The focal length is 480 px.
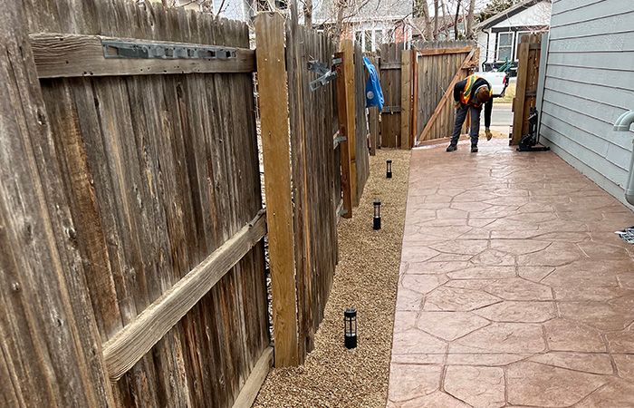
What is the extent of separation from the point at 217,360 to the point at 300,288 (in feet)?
2.80

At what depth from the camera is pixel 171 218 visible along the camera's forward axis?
184cm

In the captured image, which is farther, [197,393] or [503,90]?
[503,90]

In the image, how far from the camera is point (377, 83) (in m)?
8.05

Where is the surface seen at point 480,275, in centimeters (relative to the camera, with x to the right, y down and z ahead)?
(138, 60, 408)

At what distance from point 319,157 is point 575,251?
2.51 m

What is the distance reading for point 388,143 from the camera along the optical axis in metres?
10.4

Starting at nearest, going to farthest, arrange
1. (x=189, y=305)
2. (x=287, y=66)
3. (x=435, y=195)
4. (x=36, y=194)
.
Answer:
1. (x=36, y=194)
2. (x=189, y=305)
3. (x=287, y=66)
4. (x=435, y=195)

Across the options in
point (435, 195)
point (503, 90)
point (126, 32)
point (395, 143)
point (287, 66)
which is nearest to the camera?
point (126, 32)

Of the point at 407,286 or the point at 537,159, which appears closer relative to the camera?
the point at 407,286

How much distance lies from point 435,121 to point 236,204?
858 centimetres

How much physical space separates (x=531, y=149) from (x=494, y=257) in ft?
17.0

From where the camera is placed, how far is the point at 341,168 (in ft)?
19.1

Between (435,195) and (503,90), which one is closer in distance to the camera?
(435,195)

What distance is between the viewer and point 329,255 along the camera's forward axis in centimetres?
412

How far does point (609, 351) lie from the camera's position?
296 cm

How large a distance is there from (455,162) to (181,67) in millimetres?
7106

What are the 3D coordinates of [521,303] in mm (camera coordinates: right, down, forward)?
(1514, 735, 3590)

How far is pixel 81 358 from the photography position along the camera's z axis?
1.20 m

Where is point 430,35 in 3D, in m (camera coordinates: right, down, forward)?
(4.10, -6.07, 17.48)

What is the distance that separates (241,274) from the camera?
256 centimetres

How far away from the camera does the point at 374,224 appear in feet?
18.4

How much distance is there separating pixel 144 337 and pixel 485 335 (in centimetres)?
240
